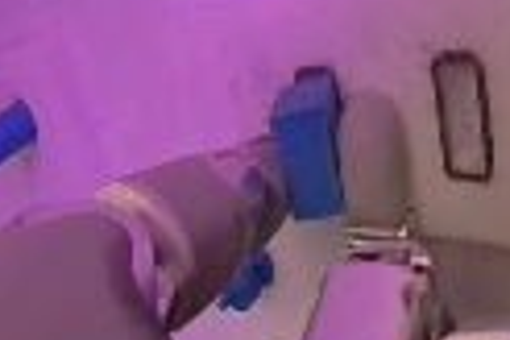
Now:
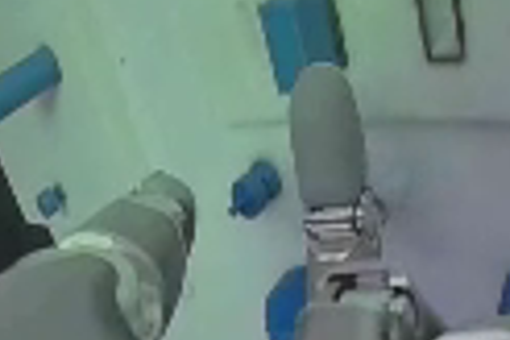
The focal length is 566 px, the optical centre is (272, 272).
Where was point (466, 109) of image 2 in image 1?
[489, 230]
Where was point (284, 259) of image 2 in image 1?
out of view
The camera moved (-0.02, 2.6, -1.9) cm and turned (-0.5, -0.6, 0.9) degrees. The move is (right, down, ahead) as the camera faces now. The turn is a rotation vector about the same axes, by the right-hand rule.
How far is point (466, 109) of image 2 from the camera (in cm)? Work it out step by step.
Match in image 1: (489, 230)
Lens distortion: too large to triangulate
Depth ≈ 14.8 cm
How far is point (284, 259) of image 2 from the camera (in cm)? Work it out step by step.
Match in image 1: out of view, so can't triangulate
Depth ≈ 24.0 cm
